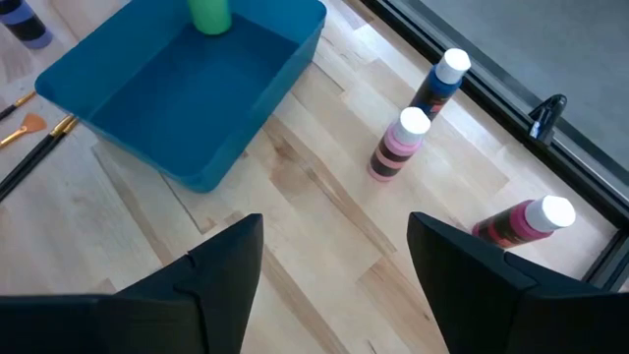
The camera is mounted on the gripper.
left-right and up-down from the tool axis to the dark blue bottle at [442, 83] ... 0.12 m right, 0.03 m up.
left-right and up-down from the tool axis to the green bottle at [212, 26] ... 0.14 m left, 0.09 m up.
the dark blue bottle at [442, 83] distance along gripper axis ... 0.24 m.
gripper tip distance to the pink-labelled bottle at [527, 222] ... 0.23 m.
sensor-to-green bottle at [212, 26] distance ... 0.40 m.
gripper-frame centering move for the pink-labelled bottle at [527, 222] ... 0.17 m right, 0.08 m down.
